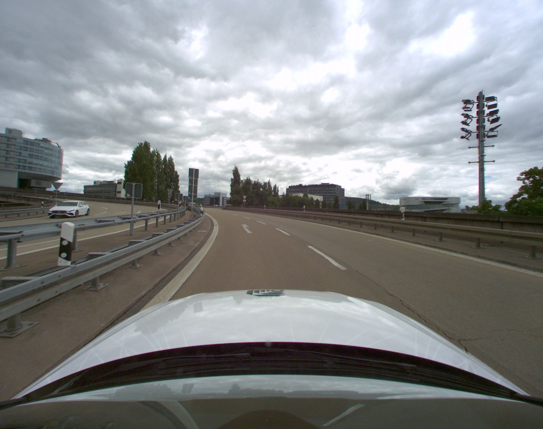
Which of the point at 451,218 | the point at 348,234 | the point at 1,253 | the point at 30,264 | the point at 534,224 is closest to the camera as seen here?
the point at 30,264

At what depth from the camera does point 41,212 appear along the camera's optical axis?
23.5m

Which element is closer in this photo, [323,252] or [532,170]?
[323,252]

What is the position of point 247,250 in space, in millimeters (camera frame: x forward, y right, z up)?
(7806, -823, -1182)

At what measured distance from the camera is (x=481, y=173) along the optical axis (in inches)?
946

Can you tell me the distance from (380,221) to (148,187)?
56816mm

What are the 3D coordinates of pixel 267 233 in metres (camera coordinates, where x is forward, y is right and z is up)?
(12.12, -0.27, -0.96)

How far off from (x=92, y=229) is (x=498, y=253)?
11.2 m

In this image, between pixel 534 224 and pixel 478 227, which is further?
pixel 478 227

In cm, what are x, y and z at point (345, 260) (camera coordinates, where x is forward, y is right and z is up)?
(629, 194, -120)

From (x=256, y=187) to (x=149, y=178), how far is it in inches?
1053

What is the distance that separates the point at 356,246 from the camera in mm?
8156

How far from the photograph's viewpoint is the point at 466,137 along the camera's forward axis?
24440 mm

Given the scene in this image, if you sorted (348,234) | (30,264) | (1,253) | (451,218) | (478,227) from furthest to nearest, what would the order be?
(348,234)
(451,218)
(478,227)
(1,253)
(30,264)

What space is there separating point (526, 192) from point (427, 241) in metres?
15.0

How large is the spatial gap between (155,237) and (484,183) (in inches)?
1193

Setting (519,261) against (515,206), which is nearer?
(519,261)

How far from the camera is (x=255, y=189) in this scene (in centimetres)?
5721

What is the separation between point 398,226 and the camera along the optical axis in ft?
34.6

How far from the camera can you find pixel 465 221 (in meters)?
8.87

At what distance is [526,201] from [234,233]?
55.4ft

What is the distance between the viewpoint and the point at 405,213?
463 inches

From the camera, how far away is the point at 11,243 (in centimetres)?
395
